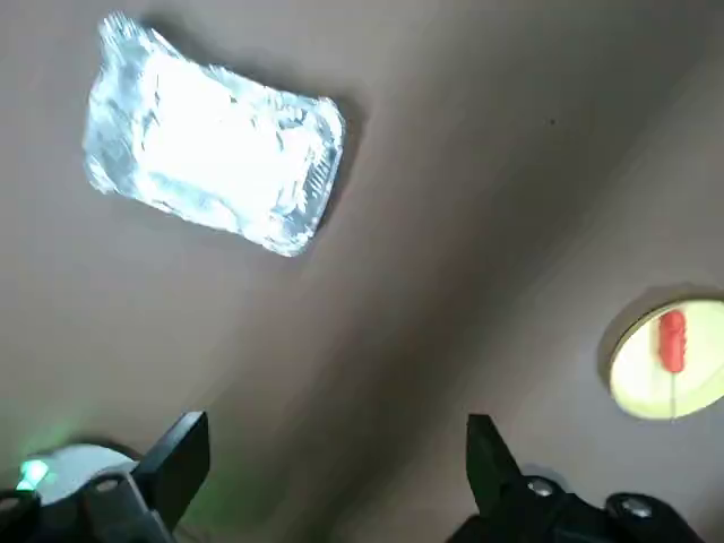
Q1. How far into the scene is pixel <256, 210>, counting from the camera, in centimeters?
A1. 45.8 centimeters

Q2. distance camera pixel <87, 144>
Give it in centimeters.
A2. 40.8 centimeters

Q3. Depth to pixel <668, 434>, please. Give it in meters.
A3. 0.639 meters

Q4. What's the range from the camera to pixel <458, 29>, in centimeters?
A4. 41.4 centimeters

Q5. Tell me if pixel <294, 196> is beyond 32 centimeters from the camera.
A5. yes

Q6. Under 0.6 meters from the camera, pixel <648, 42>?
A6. yes

